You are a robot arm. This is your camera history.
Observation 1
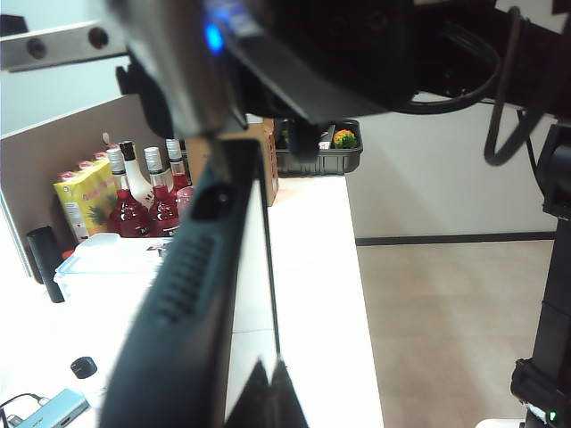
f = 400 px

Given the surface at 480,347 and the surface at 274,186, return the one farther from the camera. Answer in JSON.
{"answer": "surface at 480,347"}
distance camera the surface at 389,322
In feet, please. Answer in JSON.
{"answer_ft": 6.4}
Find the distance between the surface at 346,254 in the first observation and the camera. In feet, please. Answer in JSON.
{"answer_ft": 3.2}
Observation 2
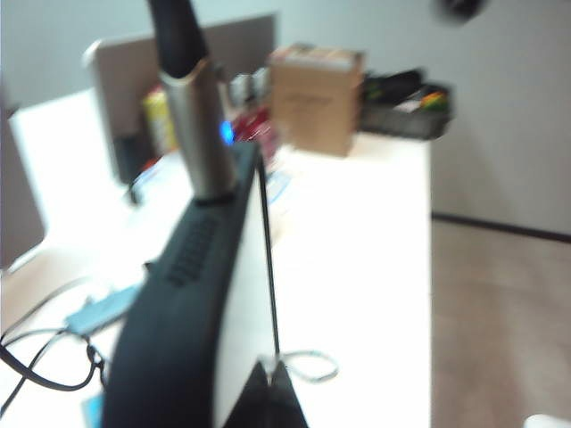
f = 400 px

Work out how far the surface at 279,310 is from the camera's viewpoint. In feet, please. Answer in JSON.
{"answer_ft": 2.2}
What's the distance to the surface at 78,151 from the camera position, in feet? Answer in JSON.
{"answer_ft": 3.9}
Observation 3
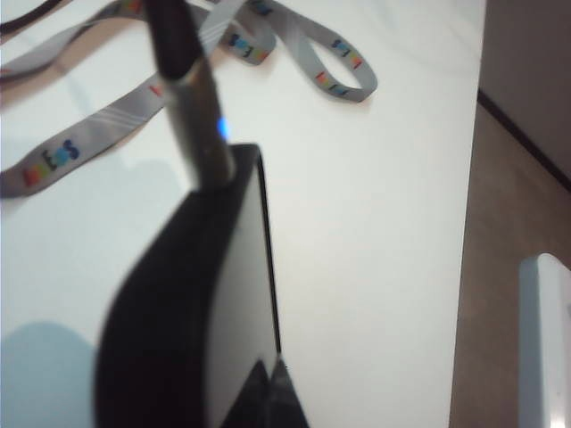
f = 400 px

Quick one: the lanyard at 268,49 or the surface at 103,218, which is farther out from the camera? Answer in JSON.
{"answer": "lanyard at 268,49"}
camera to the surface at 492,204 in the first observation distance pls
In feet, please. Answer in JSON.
{"answer_ft": 8.2}
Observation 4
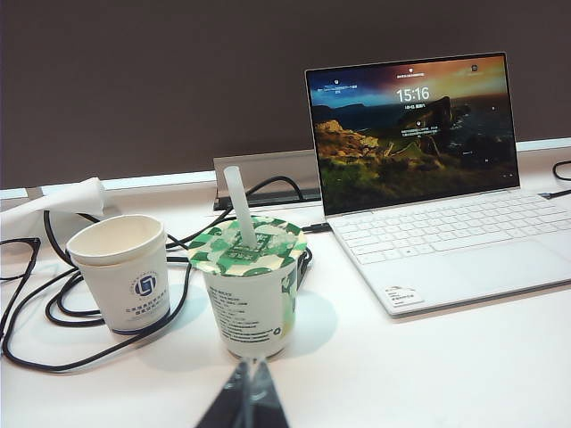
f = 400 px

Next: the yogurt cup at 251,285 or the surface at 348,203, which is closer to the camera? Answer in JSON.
{"answer": "yogurt cup at 251,285"}
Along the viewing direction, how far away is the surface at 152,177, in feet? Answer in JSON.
{"answer_ft": 2.3}
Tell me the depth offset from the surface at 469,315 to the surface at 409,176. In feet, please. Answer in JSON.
{"answer_ft": 0.7}
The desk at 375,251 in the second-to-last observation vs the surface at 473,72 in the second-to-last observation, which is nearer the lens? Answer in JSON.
{"answer": "desk at 375,251 in the second-to-last observation"}
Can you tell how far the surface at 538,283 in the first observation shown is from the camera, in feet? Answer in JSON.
{"answer_ft": 7.1}
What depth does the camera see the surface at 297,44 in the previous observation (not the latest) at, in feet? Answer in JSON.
{"answer_ft": 0.9}
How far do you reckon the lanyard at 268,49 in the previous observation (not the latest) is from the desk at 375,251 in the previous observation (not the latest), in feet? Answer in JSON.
{"answer_ft": 0.5}
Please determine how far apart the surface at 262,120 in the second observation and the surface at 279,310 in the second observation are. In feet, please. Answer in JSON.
{"answer_ft": 1.7}
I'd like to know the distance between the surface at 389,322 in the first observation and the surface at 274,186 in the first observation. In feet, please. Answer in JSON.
{"answer_ft": 3.3}
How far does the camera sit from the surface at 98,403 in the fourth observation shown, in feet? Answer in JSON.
{"answer_ft": 1.0}
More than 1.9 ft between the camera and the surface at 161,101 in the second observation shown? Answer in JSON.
{"answer": true}
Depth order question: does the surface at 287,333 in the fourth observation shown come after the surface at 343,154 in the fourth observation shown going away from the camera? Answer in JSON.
{"answer": false}
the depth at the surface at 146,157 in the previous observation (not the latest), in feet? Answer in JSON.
{"answer_ft": 0.6}
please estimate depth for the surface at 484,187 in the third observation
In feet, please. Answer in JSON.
{"answer_ft": 6.6}
